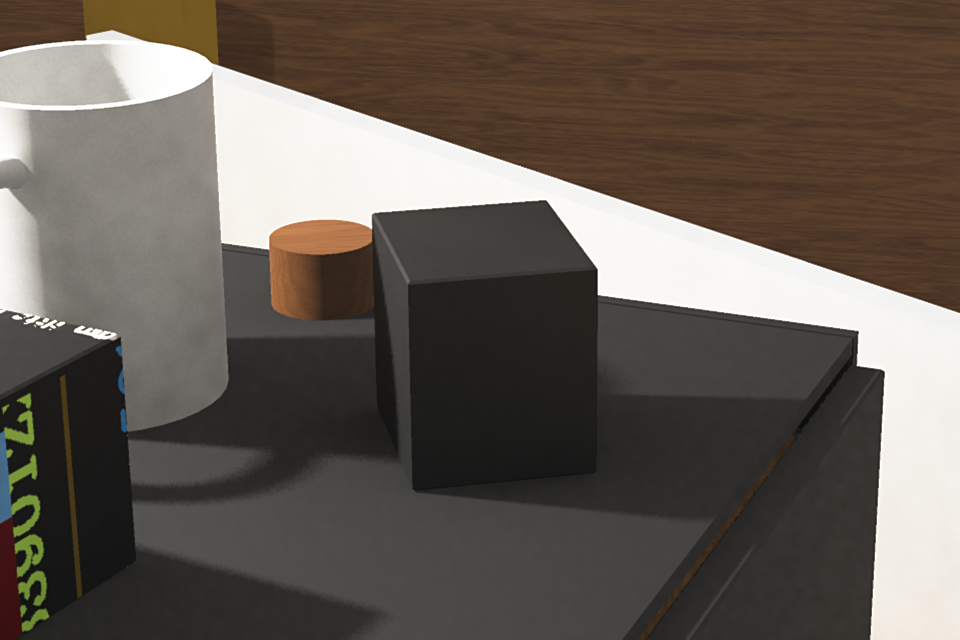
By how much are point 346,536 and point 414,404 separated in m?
0.043

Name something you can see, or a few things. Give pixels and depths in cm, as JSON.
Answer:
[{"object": "cylinder", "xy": [321, 269], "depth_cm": 80.1}]

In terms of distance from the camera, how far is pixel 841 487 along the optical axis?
74.8cm

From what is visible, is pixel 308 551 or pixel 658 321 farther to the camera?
pixel 658 321

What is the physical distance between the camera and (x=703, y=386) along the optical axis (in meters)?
0.751

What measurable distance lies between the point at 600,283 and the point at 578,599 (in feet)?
2.079

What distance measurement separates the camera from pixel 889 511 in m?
1.128

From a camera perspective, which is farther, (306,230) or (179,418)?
(306,230)

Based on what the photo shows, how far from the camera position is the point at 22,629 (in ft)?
1.980

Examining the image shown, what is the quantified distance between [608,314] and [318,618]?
0.752 ft

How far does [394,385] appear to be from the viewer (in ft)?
2.291

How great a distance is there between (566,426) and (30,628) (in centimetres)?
16.5

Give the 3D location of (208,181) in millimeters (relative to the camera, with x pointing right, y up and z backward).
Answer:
(-81, 42, -722)

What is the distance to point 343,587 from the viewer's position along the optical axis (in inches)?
24.71

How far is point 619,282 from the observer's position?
123.5 centimetres

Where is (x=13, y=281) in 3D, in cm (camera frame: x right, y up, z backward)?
(-13.7, 1.1, -70.9)

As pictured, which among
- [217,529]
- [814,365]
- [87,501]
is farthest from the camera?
[814,365]

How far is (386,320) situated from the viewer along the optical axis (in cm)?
70.3
